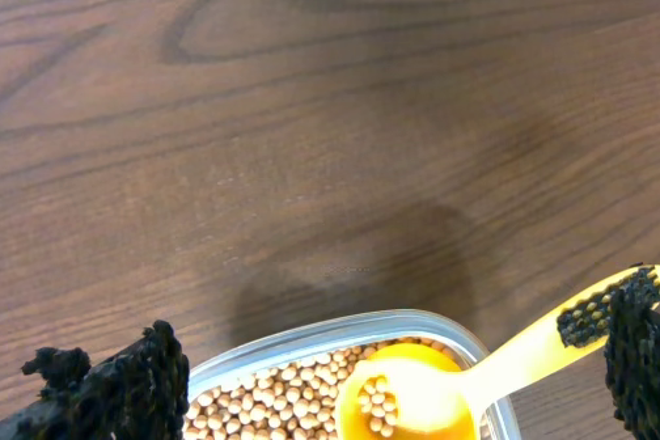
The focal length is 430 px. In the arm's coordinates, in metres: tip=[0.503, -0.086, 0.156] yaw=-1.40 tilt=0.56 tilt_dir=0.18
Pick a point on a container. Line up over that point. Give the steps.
Container: at (360, 329)
Where the gripper would land: (383, 310)
Gap right in the picture ~ -0.009 m
Gap up in the picture ~ -0.008 m
Picture right, in the arm's axes = (cos(yaw), sin(yaw)) = (cos(-1.40), sin(-1.40)) = (0.170, -0.985)
Picture up, in the arm's axes = (-sin(yaw), cos(yaw)) = (0.985, 0.170)
Move = gap right * picture right + gap up * picture up = -0.009 * (0.170, -0.985) + (-0.008) * (0.985, 0.170) = (-0.009, 0.008) m
New position = tip + move = (0.503, -0.086) + (-0.009, 0.008) = (0.494, -0.078) m
Distance to move = sqrt((-0.009)**2 + 0.008**2) = 0.012 m
Already lined up (within 0.02 m)? 0.012 < 0.02, so yes
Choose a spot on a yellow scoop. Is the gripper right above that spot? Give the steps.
Yellow scoop: at (444, 394)
Where the gripper would land: (383, 310)
Gap right in the picture ~ 0.027 m
Gap up in the picture ~ -0.034 m
Picture right, in the arm's axes = (cos(yaw), sin(yaw)) = (cos(-1.40), sin(-1.40)) = (0.170, -0.985)
Picture up, in the arm's axes = (-sin(yaw), cos(yaw)) = (0.985, 0.170)
Move = gap right * picture right + gap up * picture up = 0.027 * (0.170, -0.985) + (-0.034) * (0.985, 0.170) = (-0.029, -0.032) m
New position = tip + move = (0.503, -0.086) + (-0.029, -0.032) = (0.474, -0.118) m
Distance to move = sqrt((-0.029)**2 + (-0.032)**2) = 0.043 m
Lined up (within 0.02 m)? 0.043 >= 0.02, so no
